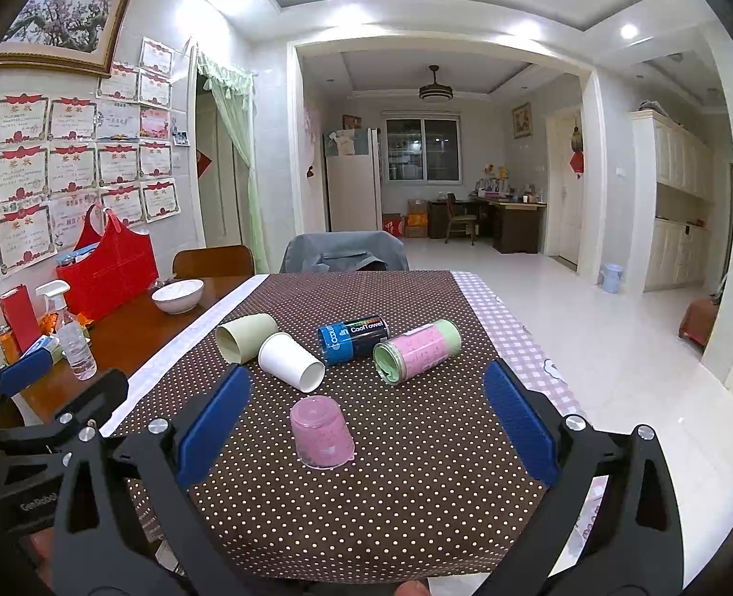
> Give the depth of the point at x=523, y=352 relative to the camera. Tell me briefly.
The point at x=523, y=352 sits 46.4 centimeters from the camera.
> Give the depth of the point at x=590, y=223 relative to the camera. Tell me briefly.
The point at x=590, y=223 sits 242.9 centimeters from the camera.
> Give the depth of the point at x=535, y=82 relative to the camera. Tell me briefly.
The point at x=535, y=82 sits 267.2 centimeters from the camera.
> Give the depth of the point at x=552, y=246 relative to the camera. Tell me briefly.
The point at x=552, y=246 sits 350.2 centimeters from the camera.
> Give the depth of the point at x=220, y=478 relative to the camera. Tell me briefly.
The point at x=220, y=478 sits 25.7 centimeters from the camera.
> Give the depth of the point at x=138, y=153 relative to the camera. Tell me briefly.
The point at x=138, y=153 sits 93.6 centimeters from the camera.
